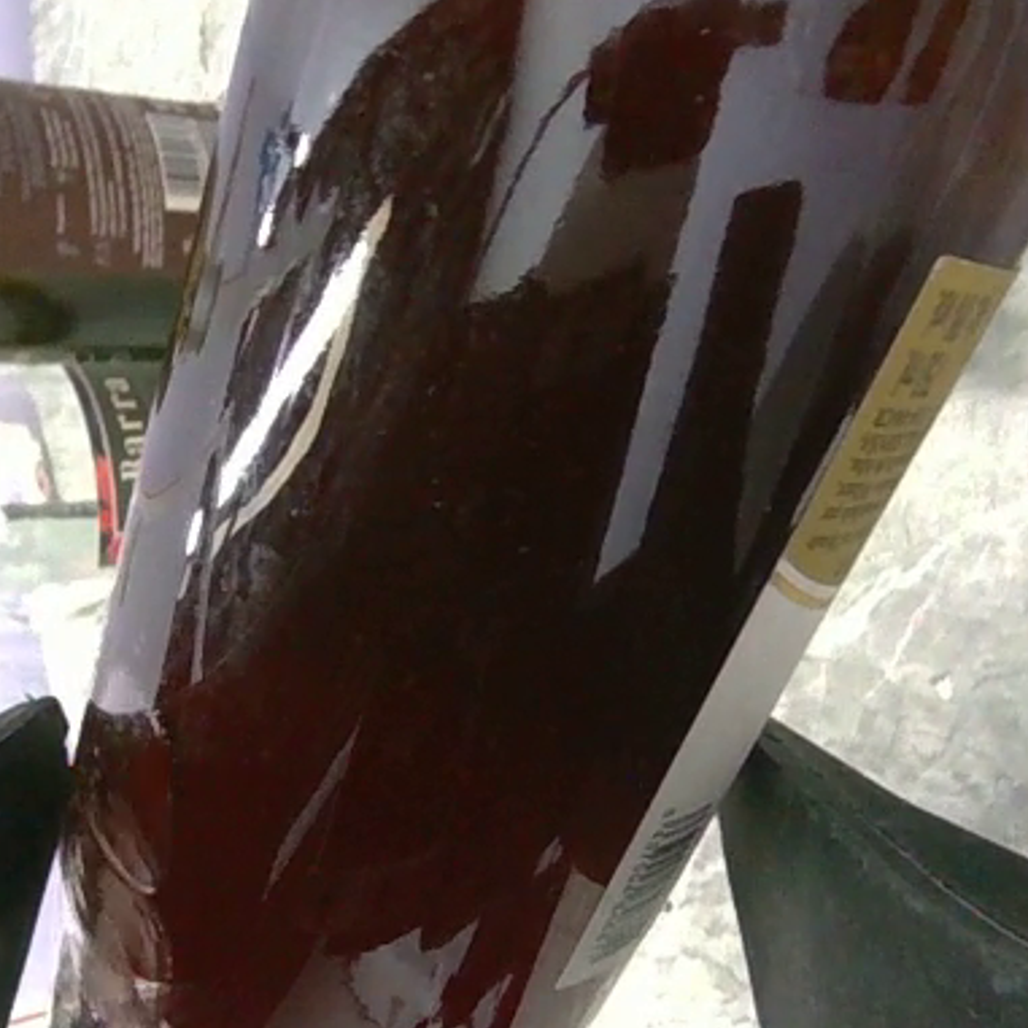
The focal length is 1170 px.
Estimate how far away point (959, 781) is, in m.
0.25
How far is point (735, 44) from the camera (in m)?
0.07
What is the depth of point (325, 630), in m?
0.09
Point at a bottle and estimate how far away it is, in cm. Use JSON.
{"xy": [627, 192], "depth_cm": 7.7}
